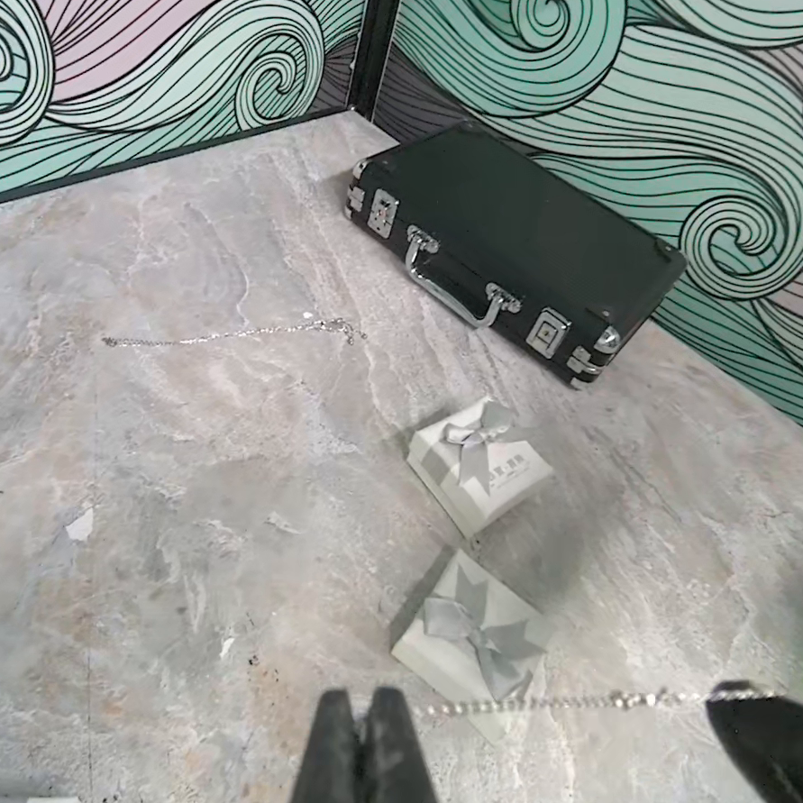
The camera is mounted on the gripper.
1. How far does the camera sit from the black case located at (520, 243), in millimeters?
Approximately 557 mm.
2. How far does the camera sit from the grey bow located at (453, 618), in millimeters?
Approximately 350 mm.
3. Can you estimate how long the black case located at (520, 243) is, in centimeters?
28.9 cm end to end.
